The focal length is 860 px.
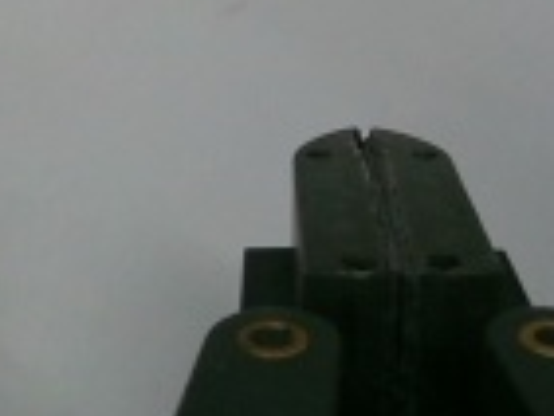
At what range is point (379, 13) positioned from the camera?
0.576ft

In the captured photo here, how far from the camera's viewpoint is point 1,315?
0.490 ft

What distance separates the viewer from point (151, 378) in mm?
147

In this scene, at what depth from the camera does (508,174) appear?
0.164m

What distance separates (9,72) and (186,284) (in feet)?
0.183

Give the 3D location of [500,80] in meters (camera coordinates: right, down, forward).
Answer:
(0.046, -0.026, 0.171)

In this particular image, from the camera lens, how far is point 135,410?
0.476 feet

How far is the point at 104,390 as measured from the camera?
14.6cm

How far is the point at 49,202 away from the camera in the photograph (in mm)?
157

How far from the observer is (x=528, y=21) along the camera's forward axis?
0.177 meters

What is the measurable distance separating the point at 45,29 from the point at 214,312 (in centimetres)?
6.7

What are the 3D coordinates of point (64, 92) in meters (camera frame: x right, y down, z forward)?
(-0.041, -0.023, 0.166)

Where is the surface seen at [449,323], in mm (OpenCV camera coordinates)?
(16, 10, 79)

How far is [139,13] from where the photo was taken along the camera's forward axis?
0.173 m
